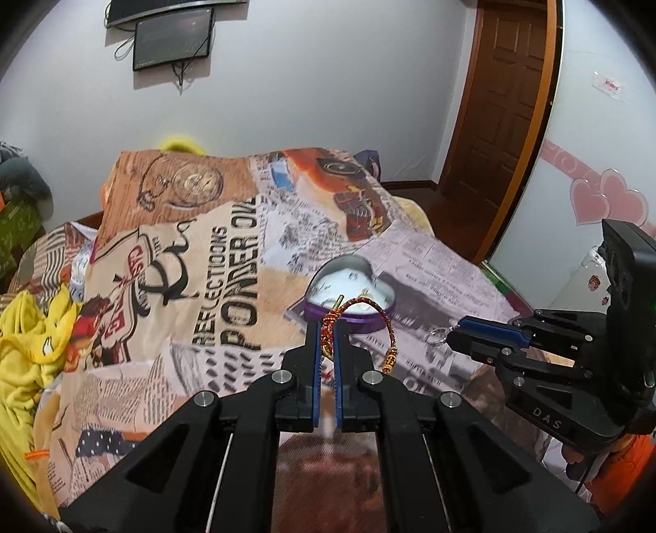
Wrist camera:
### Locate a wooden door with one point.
[499, 102]

